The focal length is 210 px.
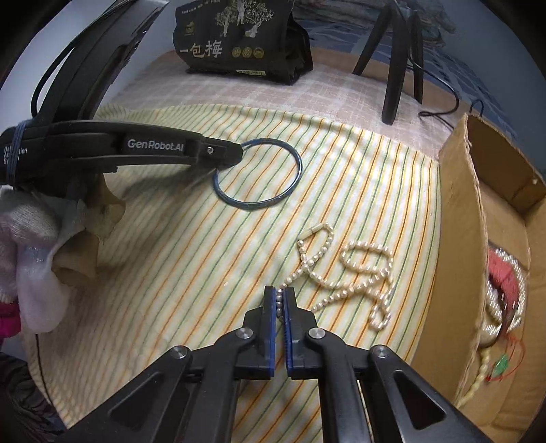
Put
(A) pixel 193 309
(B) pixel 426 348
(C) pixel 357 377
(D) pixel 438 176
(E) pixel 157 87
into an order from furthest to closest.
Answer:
(E) pixel 157 87, (D) pixel 438 176, (A) pixel 193 309, (B) pixel 426 348, (C) pixel 357 377

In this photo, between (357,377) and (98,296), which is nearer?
(357,377)

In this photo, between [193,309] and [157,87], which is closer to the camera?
[193,309]

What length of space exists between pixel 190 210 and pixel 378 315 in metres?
0.152

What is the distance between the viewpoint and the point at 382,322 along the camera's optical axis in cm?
10.9

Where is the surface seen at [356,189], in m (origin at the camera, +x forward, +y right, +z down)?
(0.146, 0.061, -0.035)

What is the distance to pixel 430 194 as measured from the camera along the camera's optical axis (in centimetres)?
14.0

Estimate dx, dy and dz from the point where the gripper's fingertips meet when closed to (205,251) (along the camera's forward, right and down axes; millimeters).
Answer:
(9, -49, -27)

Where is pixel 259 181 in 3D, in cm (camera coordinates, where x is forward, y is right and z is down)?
(15.6, -1.2, -4.2)

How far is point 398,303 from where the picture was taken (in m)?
0.113

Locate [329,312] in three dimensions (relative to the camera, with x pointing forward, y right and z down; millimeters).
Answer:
(116, 32, 45)

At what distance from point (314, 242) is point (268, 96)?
0.186 metres

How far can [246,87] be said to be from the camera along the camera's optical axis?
21.9 cm

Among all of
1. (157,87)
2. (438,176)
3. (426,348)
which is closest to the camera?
(426,348)

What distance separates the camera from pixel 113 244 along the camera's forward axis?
149 mm

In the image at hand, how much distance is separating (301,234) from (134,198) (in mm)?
156

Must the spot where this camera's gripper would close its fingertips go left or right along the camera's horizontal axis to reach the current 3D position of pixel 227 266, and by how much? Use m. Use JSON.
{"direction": "left", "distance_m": 0.032}

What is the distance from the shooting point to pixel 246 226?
5.62 inches

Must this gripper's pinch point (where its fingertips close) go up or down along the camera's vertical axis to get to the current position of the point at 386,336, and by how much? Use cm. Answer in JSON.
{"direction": "down", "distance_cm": 2.5}

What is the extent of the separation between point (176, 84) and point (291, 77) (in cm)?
19.5

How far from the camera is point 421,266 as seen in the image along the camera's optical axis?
0.119m

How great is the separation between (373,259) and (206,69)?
35.7 cm

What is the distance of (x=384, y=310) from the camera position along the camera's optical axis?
0.112 m

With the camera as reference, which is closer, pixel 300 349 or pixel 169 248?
pixel 300 349

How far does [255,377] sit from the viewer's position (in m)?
0.062

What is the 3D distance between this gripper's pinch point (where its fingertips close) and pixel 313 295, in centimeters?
2.3

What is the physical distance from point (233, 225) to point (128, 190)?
0.418 feet
